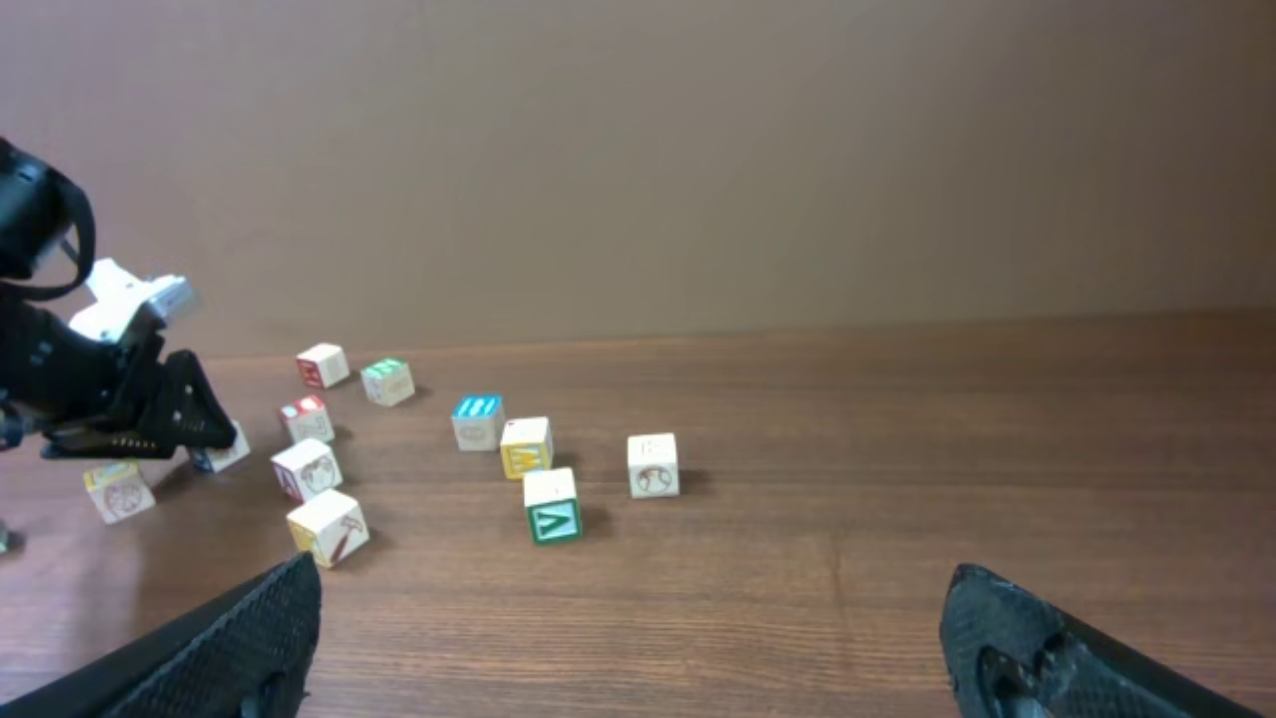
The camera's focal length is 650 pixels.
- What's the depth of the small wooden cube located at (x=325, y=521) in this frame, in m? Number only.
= 0.368
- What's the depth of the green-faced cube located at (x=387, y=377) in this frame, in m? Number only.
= 0.548
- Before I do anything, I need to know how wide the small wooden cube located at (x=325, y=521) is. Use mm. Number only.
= 40
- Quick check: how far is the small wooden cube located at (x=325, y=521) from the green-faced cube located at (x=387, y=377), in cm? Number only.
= 19.8
